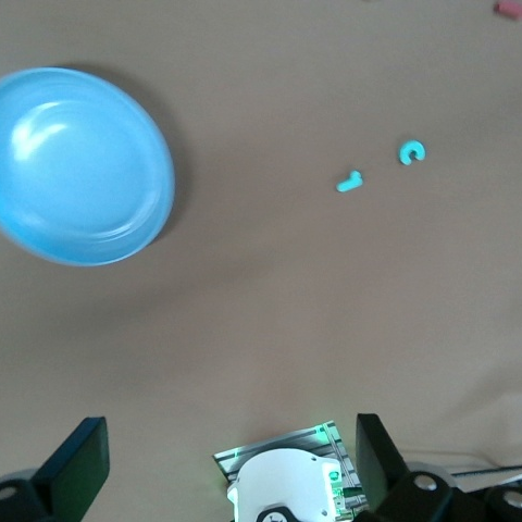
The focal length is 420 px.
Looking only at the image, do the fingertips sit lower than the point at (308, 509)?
No.
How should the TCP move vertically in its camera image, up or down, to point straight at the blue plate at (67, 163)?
To point right at the blue plate, the image-frame shift for the gripper is up.
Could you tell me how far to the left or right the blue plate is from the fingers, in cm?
Compared with the fingertips, the blue plate sits off to the side by 18.8 centimeters to the left.
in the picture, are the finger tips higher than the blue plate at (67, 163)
No.
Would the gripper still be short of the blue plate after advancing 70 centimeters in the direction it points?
no
